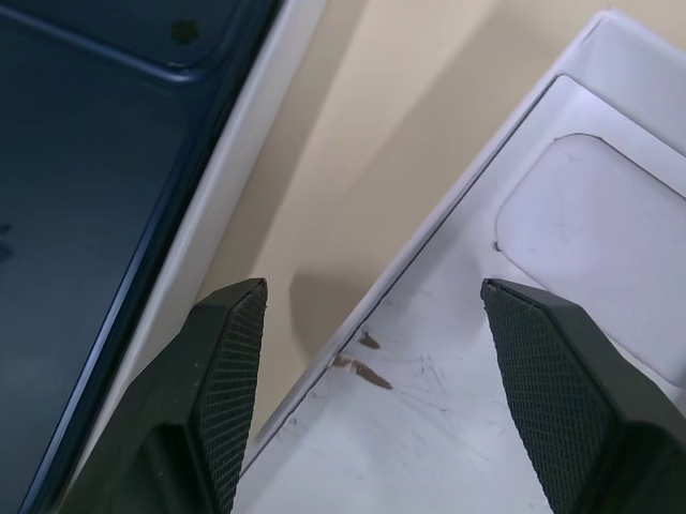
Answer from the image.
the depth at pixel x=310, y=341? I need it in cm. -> 11.2 centimeters
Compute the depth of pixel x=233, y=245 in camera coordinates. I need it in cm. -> 11.6 centimeters
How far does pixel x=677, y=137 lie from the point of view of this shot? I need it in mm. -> 114 millimeters
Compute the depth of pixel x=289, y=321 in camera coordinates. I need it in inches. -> 4.4 inches
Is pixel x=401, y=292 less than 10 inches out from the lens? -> yes
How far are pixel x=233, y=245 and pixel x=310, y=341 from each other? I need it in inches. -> 1.3 inches
